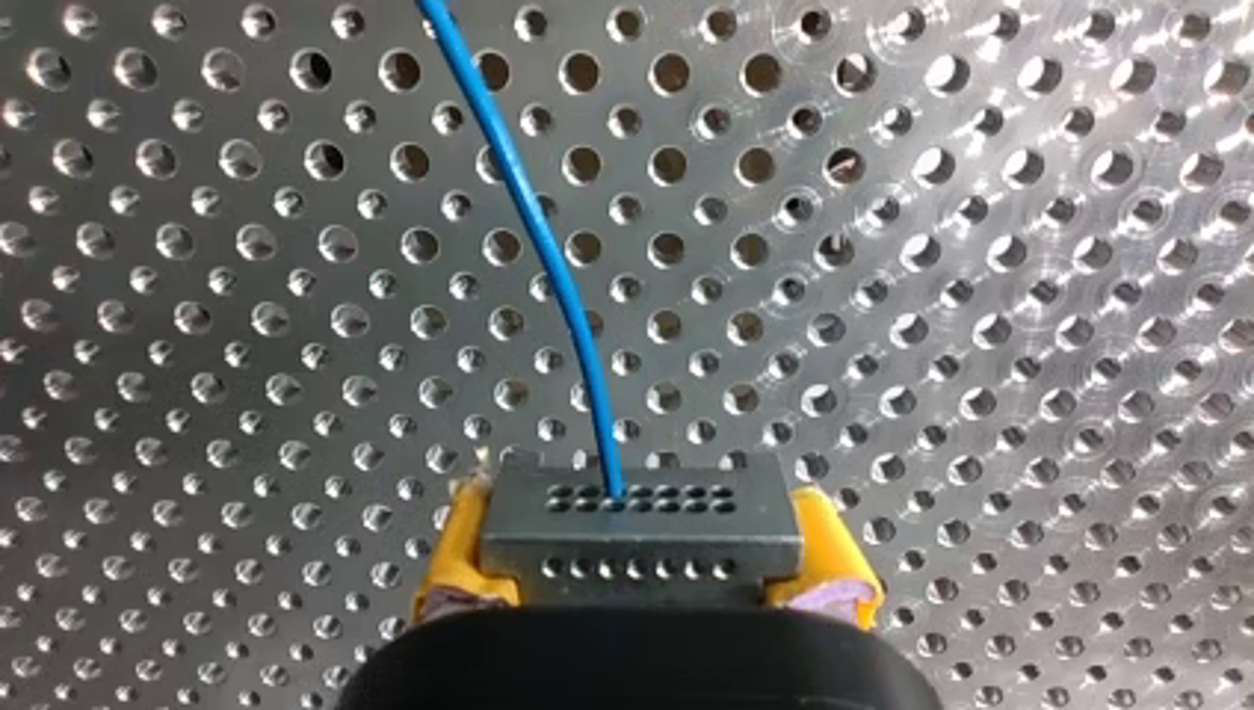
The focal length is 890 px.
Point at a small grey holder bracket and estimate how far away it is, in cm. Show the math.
Location: (681, 545)
Edge pixels: (483, 531), (797, 531)
Apparent span = 797 - 483 = 314 px
Real span ≈ 3.8 cm
Depth = focal length × real span / apparent span = 890 × 3.8 / 314 = 10.8 cm
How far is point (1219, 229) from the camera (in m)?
0.207
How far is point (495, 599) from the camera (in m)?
0.107
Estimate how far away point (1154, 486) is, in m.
0.238
